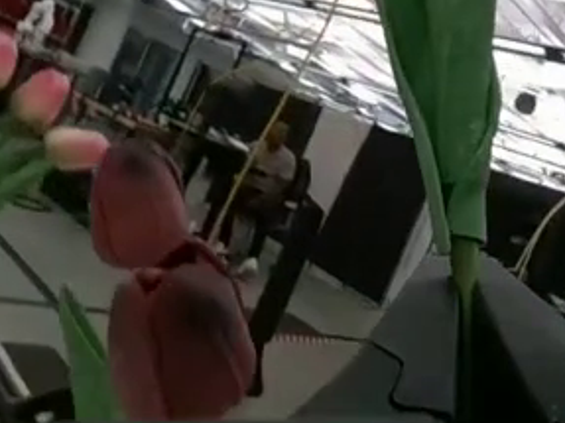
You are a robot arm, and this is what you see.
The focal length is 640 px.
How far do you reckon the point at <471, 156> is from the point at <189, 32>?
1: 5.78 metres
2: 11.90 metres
1
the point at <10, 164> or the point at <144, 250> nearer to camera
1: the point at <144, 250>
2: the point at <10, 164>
1
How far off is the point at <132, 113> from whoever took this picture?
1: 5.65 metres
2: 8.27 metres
1
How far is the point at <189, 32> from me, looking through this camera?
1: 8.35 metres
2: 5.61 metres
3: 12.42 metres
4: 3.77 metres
2
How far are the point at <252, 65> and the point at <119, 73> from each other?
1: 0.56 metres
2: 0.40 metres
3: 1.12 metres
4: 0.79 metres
3
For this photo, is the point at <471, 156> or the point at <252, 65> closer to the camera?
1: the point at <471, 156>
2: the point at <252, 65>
1
